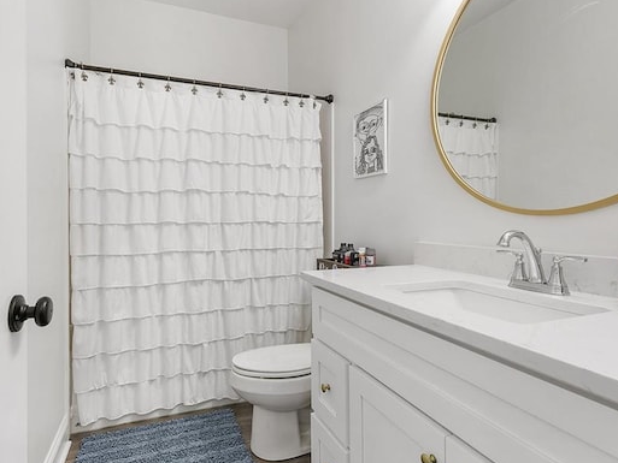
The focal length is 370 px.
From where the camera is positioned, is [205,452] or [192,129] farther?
[192,129]

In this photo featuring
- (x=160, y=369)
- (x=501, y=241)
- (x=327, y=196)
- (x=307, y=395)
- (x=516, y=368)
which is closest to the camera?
(x=516, y=368)

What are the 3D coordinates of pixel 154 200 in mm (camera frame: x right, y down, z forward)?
(-829, -167, 1915)

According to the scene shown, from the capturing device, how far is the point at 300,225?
7.49ft

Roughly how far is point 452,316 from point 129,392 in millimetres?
1823

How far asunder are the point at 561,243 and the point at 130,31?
8.96 ft

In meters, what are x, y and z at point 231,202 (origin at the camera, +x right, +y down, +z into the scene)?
(-0.45, -0.17, 2.10)

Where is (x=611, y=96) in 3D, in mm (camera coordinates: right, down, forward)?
(772, -347, 1020)

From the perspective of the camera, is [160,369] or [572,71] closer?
[572,71]

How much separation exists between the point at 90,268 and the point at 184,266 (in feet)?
1.53

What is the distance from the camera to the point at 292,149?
7.41 feet

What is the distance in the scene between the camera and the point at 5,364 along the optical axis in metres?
0.56

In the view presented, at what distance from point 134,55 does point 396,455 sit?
2.73 meters

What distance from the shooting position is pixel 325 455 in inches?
50.9

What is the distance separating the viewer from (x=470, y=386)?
2.36ft

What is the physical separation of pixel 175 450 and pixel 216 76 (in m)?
2.42

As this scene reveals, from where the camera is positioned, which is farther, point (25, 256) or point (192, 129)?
point (192, 129)

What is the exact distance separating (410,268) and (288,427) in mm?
925

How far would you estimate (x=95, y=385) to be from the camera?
1.82m

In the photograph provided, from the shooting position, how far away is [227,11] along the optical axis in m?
2.65

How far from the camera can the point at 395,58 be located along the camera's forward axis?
1760 mm

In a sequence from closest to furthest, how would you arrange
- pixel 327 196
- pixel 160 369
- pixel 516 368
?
pixel 516 368, pixel 160 369, pixel 327 196

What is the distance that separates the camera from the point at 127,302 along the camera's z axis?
187 cm
